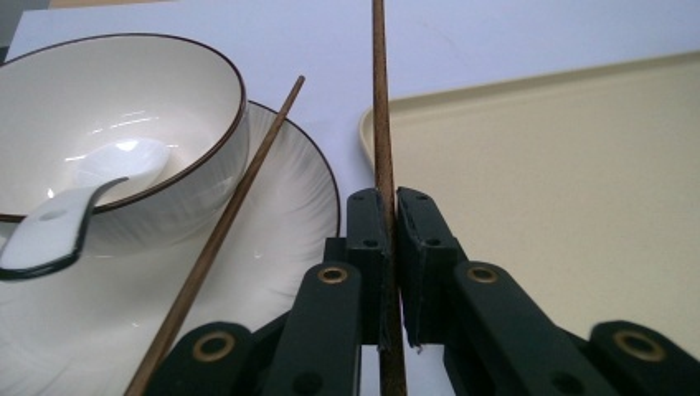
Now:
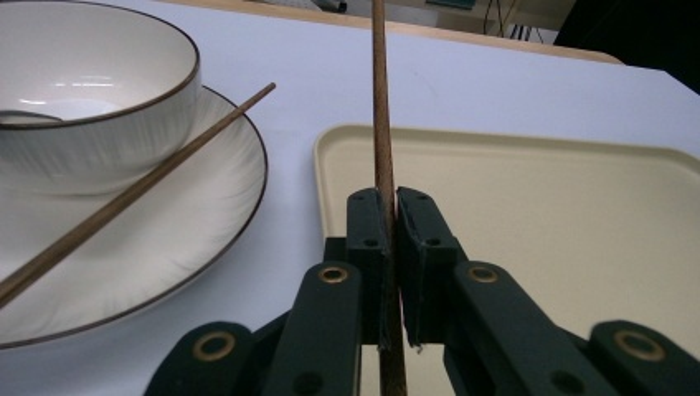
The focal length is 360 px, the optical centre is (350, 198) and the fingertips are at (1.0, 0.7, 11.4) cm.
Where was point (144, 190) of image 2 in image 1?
[226, 230]
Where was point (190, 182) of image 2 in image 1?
[255, 201]
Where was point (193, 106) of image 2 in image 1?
[250, 129]
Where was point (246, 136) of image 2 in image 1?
[295, 140]
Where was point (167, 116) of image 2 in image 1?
[236, 150]
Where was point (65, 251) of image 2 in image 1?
[183, 314]
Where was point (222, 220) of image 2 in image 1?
[302, 235]
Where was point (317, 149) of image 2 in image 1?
[362, 132]
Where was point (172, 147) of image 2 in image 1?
[238, 175]
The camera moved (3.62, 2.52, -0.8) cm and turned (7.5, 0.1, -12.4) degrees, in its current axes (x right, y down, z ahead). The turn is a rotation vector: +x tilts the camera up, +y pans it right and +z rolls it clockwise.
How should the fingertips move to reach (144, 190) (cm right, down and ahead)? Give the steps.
In image 1: (226, 230)
Lens distortion: small
Corrected for the turn = (226, 230) rotated by (-7.5, -0.1, 12.4) degrees = (214, 250)
Disparity in x = 214 - 144 = 70 px
Pixels from centre = 214 - 350 = -136 px
Depth = (focal length × move right - pixels from centre × move ahead) / disparity = (360 × 3.62 - (-136) × (-0.8)) / 70 = (1303.2 - 108.8) / 70 = 1194.4 / 70 = 17.1 cm
Right of the camera = (x - centre x) × depth / focal length = (144 - 350) × 17.1 / 360 = -9.8 cm
Down from the camera = (y - centre y) × depth / focal length = (190 - 198) × 17.1 / 360 = -0.4 cm
From the fingertips = (right, down, depth) - fingertips = (-9.8, -0.4, 17.1) - (1.0, 0.7, 11.4) = (-10.8, -1.1, 5.7) cm
Is that point where the fingertips would close? no
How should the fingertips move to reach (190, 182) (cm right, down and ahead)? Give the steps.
In image 1: (255, 201)
Lens distortion: small
Corrected for the turn = (255, 201) rotated by (-7.5, -0.1, 12.4) degrees = (250, 227)
Disparity in x = 250 - 190 = 60 px
Pixels from centre = 250 - 350 = -100 px
Depth = (focal length × move right - pixels from centre × move ahead) / disparity = (360 × 3.62 - (-100) × (-0.8)) / 60 = (1303.2 - 80) / 60 = 1223.2 / 60 = 20.4 cm
Right of the camera = (x - centre x) × depth / focal length = (190 - 350) × 20.4 / 360 = -9.1 cm
Down from the camera = (y - centre y) × depth / focal length = (182 - 198) × 20.4 / 360 = -0.9 cm
From the fingertips = (right, down, depth) - fingertips = (-9.1, -0.9, 20.4) - (1.0, 0.7, 11.4) = (-10.1, -1.6, 9.0) cm
Is that point where the fingertips would close? no
